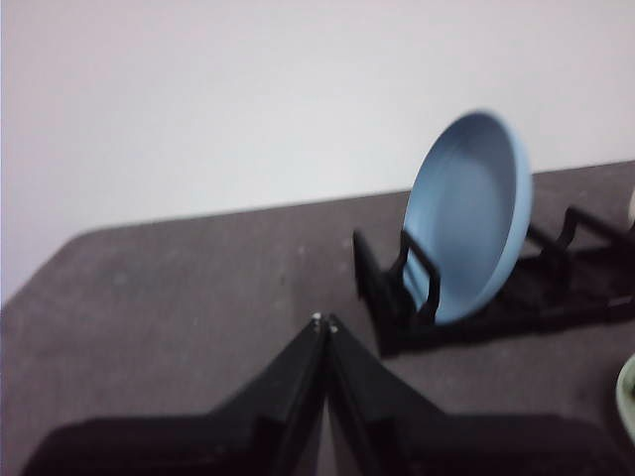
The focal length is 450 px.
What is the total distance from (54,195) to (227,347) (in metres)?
0.48

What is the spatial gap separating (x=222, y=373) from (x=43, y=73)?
55.3 cm

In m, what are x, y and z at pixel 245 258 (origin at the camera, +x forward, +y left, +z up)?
(0.599, 0.106, -0.026)

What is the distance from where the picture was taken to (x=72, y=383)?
1.315 ft

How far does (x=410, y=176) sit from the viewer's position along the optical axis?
0.81 m

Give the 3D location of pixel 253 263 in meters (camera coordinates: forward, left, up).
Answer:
(0.584, 0.093, -0.032)

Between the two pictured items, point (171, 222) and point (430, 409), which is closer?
point (430, 409)

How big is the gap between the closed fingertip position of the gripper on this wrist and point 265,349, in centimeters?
30.2

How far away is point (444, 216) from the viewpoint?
46.3 cm

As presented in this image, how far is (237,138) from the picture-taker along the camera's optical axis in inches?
28.97

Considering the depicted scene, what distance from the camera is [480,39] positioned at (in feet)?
2.43

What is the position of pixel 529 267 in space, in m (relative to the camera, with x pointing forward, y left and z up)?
(0.487, -0.220, -0.031)

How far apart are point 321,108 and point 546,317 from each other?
1.592ft

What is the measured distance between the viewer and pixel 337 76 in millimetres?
726

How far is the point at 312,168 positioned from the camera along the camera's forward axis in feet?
2.53

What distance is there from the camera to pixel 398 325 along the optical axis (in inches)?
15.62

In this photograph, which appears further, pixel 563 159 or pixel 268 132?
pixel 563 159

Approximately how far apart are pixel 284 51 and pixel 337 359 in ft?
2.23

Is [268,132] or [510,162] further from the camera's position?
[268,132]

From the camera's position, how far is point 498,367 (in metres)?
0.37

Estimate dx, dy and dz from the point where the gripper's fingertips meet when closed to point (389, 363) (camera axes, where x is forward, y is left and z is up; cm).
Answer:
(25.6, -5.6, -8.1)

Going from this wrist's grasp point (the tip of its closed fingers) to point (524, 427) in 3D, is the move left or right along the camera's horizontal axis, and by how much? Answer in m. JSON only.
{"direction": "right", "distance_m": 0.024}

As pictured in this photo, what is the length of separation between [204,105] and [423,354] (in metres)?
0.52

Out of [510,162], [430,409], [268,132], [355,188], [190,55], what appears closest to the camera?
[430,409]

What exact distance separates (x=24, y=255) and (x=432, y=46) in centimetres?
75.2

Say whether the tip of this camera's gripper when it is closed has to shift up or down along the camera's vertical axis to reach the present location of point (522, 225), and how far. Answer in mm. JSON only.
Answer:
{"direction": "up", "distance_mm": 36}

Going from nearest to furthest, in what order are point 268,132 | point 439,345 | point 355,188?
1. point 439,345
2. point 268,132
3. point 355,188
